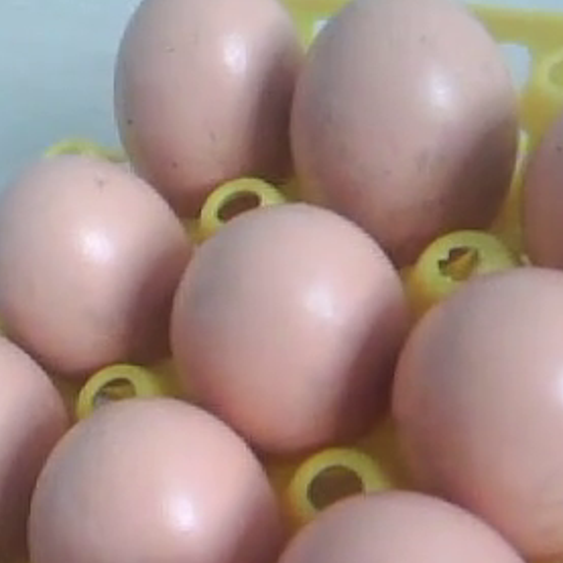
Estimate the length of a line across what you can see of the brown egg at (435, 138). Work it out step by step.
Physical size ≈ 4.2 cm
Endpoints: (311, 49), (506, 189)
Apparent size = sqrt((506 - 311)^2 + (189 - 49)^2) = 240 px
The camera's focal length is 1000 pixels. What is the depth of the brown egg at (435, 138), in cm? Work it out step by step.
Distance from the camera = focal length * physical size / apparent size = 1000 * 4.2 / 240 = 17.5 cm
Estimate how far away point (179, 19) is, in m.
0.195
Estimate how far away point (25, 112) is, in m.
0.300
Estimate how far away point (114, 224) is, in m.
0.183
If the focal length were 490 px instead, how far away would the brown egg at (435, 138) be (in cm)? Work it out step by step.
Distance from the camera = focal length * physical size / apparent size = 490 * 4.2 / 240 = 8.6 cm
